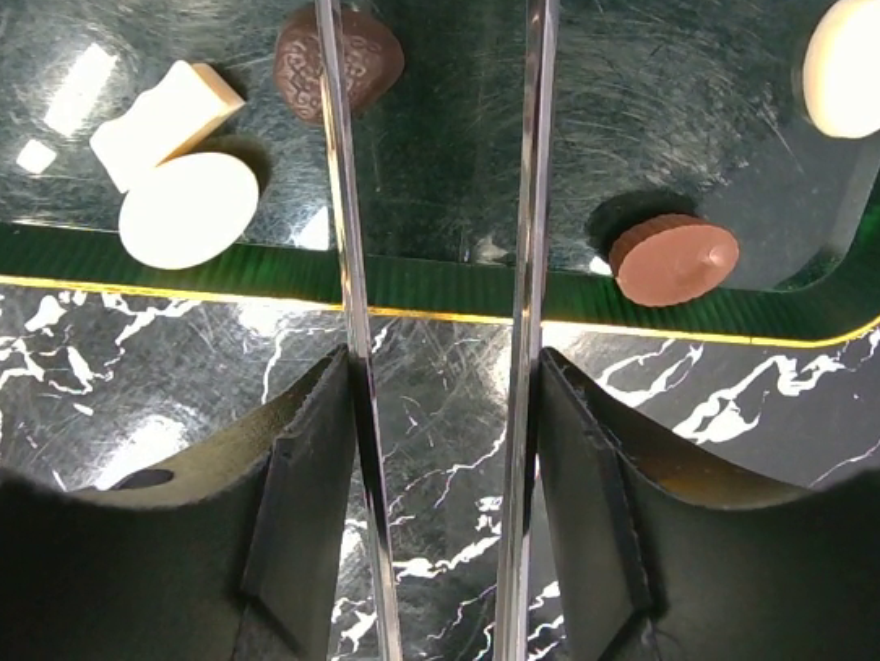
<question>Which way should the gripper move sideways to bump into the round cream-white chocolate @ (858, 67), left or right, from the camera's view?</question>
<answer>Right</answer>
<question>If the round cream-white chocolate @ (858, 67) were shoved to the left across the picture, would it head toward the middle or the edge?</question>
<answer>The middle</answer>
